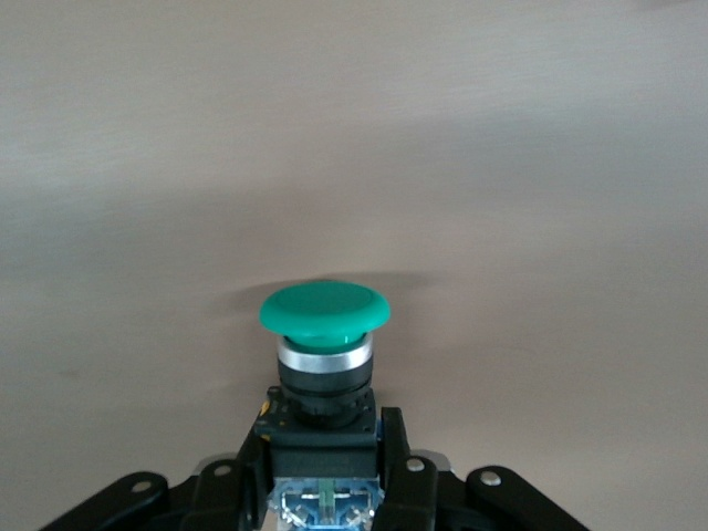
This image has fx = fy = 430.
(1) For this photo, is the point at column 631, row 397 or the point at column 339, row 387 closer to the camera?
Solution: The nearer one is the point at column 339, row 387.
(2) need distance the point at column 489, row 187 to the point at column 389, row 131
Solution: Around 4.1 cm.
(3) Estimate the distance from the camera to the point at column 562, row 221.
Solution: About 15.9 cm.
